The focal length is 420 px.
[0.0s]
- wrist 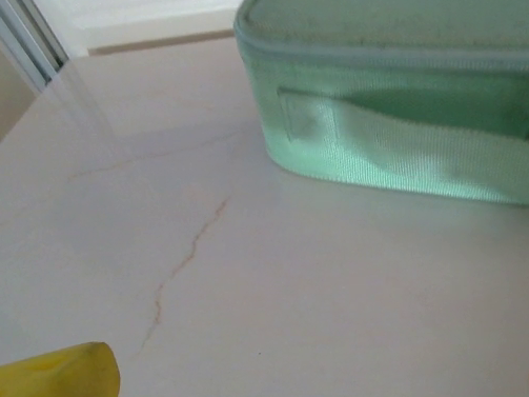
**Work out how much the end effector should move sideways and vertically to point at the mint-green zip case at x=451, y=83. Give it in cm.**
Shift it 5.3 cm to the right and 4.5 cm up.

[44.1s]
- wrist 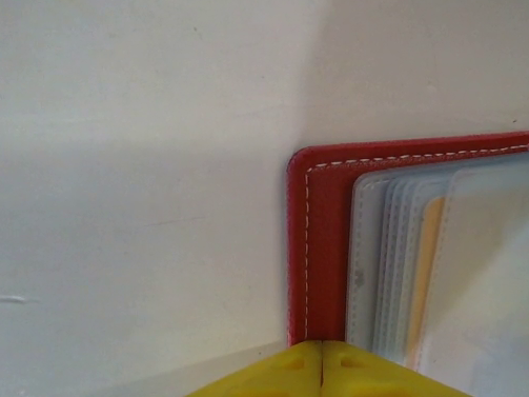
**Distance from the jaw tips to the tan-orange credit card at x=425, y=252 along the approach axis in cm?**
It's 0.6 cm.

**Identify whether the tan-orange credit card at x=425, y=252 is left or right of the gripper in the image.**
The tan-orange credit card at x=425, y=252? right.

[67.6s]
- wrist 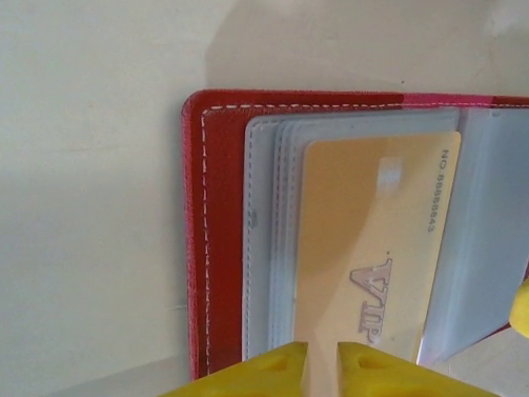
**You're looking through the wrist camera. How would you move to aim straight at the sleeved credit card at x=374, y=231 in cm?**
Move 1.4 cm to the right and 2.0 cm up.

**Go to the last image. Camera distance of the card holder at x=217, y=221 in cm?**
Its depth is about 8.4 cm.

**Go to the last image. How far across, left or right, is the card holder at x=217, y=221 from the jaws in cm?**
Looks like 2.2 cm to the left.

